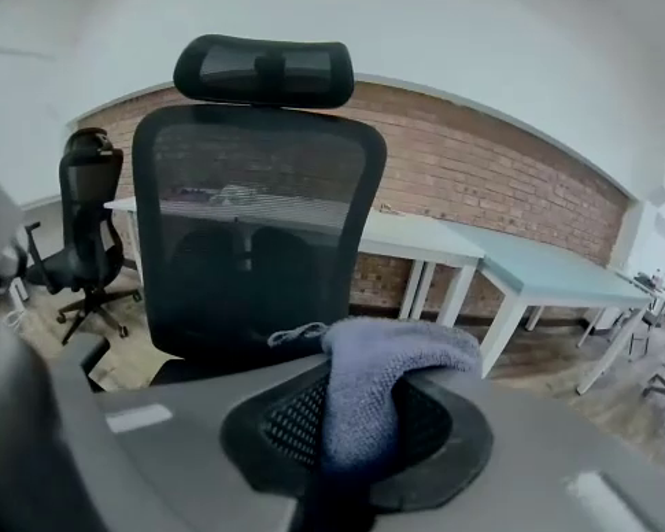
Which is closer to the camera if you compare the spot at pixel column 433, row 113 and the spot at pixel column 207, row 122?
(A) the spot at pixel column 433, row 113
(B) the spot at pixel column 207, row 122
B
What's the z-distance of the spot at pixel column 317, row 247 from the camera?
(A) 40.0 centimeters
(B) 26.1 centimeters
A
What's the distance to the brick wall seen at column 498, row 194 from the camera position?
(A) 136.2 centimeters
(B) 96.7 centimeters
B
